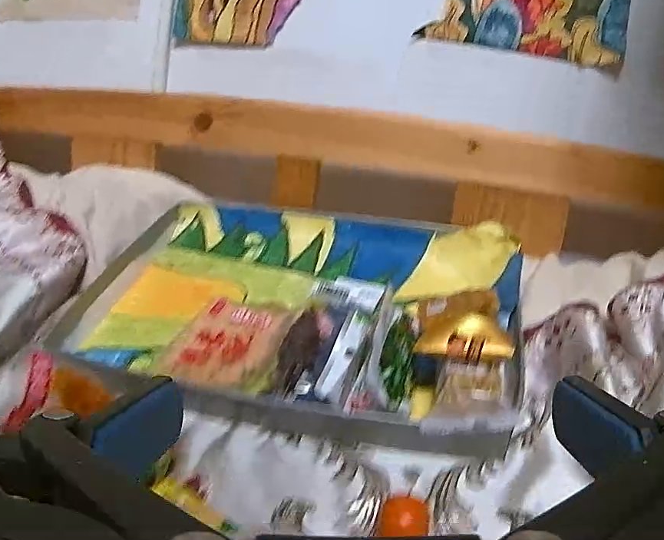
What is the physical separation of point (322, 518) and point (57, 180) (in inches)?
18.62

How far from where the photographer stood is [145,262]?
552 millimetres

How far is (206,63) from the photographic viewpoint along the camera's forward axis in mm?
644

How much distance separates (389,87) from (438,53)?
0.067 metres

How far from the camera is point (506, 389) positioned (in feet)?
1.111

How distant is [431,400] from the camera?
35.4cm

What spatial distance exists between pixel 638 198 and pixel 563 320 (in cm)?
20.8

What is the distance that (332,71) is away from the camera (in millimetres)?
621

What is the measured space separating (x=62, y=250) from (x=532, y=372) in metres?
0.436

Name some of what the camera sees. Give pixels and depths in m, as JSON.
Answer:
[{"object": "orange ball", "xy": [404, 516], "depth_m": 0.281}]

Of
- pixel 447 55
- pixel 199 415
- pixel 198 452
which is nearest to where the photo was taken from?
pixel 198 452

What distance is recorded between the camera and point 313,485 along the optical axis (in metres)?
0.326

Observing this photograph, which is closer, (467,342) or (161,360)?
(467,342)

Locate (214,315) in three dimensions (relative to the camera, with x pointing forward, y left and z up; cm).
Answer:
(45.9, 9.5, -3.7)

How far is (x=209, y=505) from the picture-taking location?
31.1 cm

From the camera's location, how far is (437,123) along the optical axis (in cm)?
55.1

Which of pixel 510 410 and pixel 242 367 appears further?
pixel 242 367

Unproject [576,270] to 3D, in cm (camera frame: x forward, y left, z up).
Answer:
(49.6, -22.4, -0.1)
